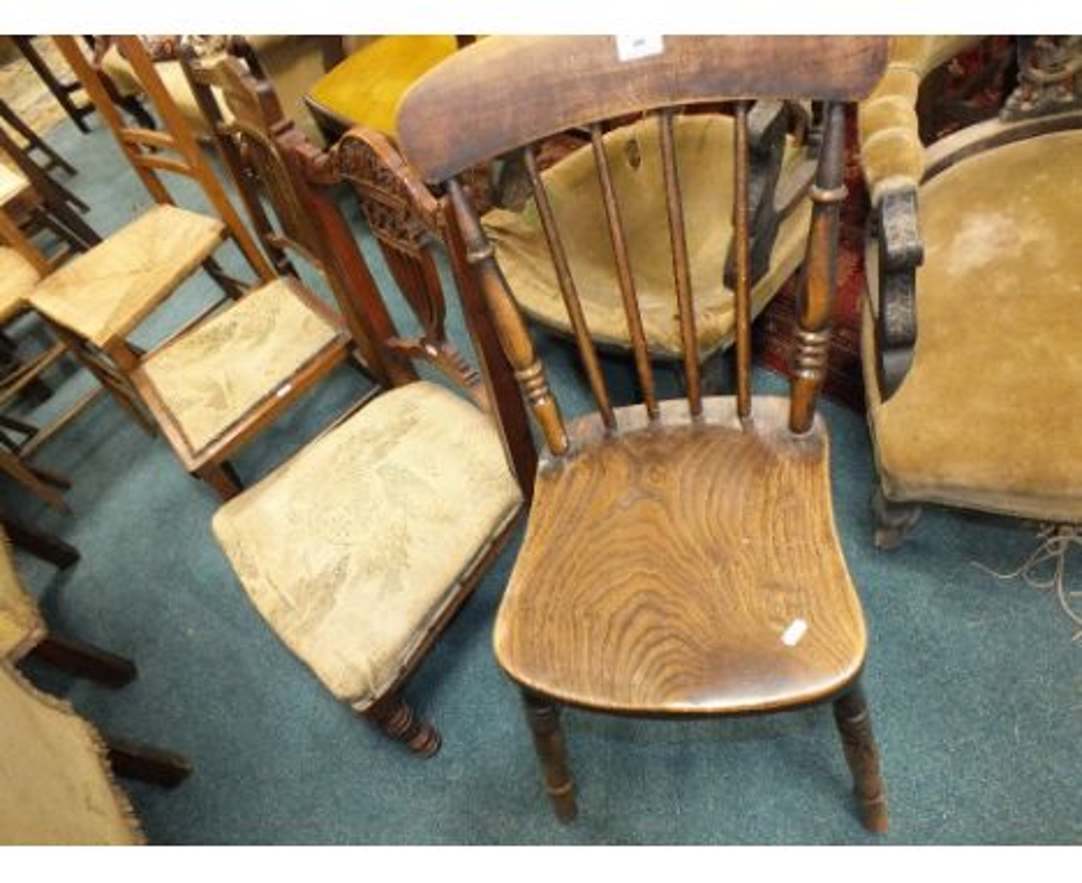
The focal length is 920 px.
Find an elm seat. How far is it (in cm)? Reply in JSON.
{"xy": [685, 569], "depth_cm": 96.9}
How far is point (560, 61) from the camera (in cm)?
88.7
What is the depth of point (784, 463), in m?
1.03
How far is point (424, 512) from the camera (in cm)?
117.7
